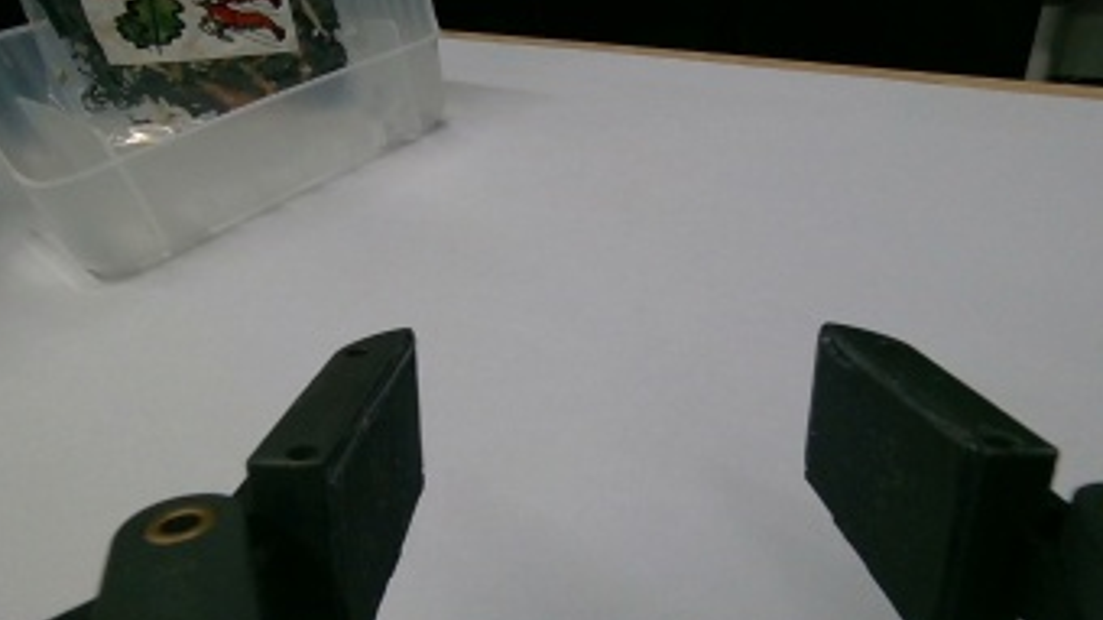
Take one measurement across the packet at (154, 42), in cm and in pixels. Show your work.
Real span ≈ 14.7 cm
Edges: (40, 42), (339, 42)
Apparent span = 339 - 40 = 299 px
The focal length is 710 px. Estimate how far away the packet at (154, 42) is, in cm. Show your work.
Depth = focal length * real span / apparent span = 710 * 14.7 / 299 = 34.9 cm
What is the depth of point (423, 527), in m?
0.180
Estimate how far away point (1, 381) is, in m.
0.263
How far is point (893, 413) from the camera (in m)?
0.081
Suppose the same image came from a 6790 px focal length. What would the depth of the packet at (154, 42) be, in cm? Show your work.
Depth = focal length * real span / apparent span = 6790 * 14.7 / 299 = 333.8 cm
